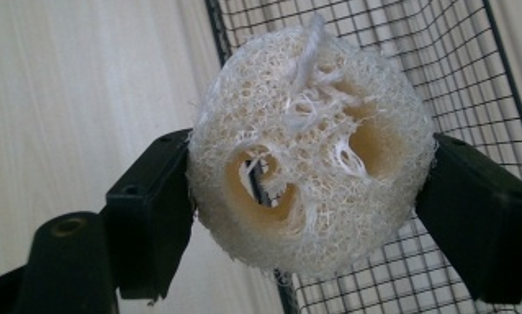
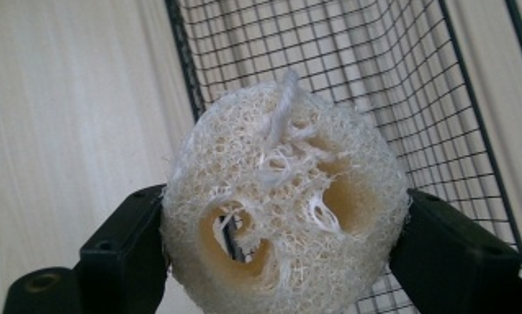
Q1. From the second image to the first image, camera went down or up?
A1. down

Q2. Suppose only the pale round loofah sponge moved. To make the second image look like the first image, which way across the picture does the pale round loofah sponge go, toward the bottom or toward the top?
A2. toward the top

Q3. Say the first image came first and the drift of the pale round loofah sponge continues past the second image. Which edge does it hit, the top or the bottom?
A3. the bottom

